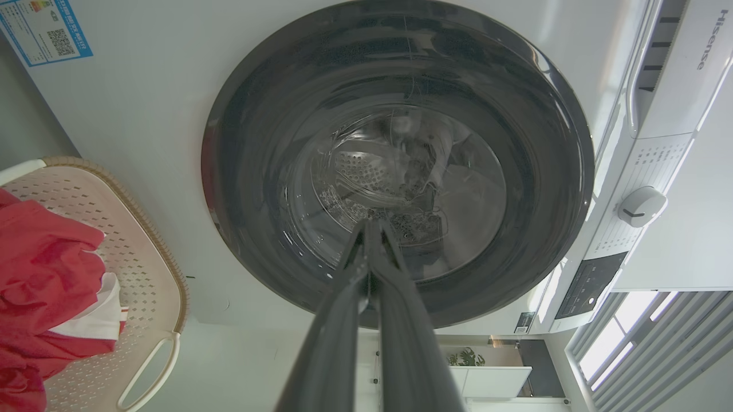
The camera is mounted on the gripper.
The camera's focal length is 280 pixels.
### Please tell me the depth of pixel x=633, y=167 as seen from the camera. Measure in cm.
That's 33.9 centimeters.

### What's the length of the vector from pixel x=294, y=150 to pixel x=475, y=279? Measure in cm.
About 33.4 centimeters.

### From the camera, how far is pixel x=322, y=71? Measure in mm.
Depth: 291 millimeters.

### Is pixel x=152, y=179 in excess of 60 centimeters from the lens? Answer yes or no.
No

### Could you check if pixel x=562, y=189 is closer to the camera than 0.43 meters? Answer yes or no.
Yes

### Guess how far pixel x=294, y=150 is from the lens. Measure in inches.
14.2 inches.

